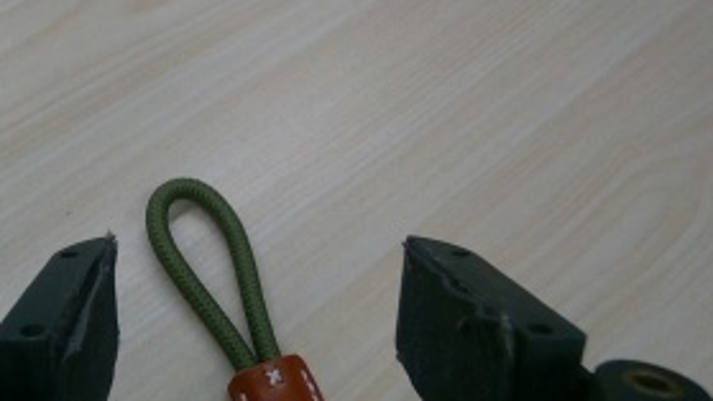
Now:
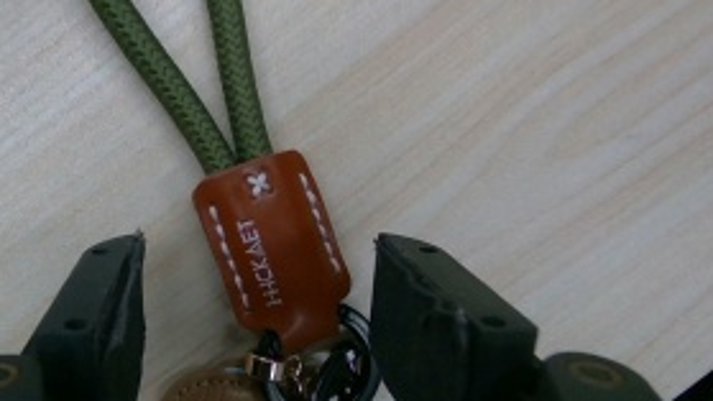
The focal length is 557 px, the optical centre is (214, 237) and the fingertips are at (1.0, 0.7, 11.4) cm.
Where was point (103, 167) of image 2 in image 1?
[163, 370]
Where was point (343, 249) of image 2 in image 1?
out of view
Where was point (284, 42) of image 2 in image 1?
[284, 286]
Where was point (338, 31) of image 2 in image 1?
[319, 278]
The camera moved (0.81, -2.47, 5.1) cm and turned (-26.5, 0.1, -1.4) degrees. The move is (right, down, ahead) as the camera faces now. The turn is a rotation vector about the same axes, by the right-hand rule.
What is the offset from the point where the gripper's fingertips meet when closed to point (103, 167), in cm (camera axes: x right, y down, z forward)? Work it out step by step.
Same point in image 1: (163, 370)
Lens distortion: small
Corrected for the turn = (163, 370) rotated by (26.5, -0.1, 1.4) degrees = (162, 106)
Parallax in y = 106 − 167 = -61 px
Pixels from centre = 106 − 237 = -131 px
Depth = (focal length × move down − pixels from centre × move ahead) / parallax = (557 × (-2.47) − (-131) × 5.1) / (-61) = (-1375.79 − (-668.1)) / (-61) = -707.69 / (-61) = 11.6 cm
Right of the camera = (x − centre x) × depth / focal length = (103 − 214) × 11.6 / 557 = -2.3 cm
Down from the camera = (y − centre y) × depth / focal length = (167 − 237) × 11.6 / 557 = -1.5 cm
Offset = (right, down, depth) − fingertips = (-2.3, -1.5, 11.6) − (1.0, 0.7, 11.4) = (-3.3, -2.2, 0.2) cm
Between the fingers? no
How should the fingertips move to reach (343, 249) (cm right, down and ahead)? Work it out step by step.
Same point in image 1: out of view, so can't triangulate
Depth by eye ≈ 12.6 cm
Right of the camera = (x − centre x) × depth / focal length = (343 − 214) × 12.6 / 557 = 2.9 cm
Down from the camera = (y − centre y) × depth / focal length = (249 − 237) × 12.6 / 557 = 0.3 cm
Offset = (right, down, depth) − fingertips = (2.9, 0.3, 12.6) − (1.0, 0.7, 11.4) = (1.9, -0.4, 1.2) cm
Between the fingers? maybe
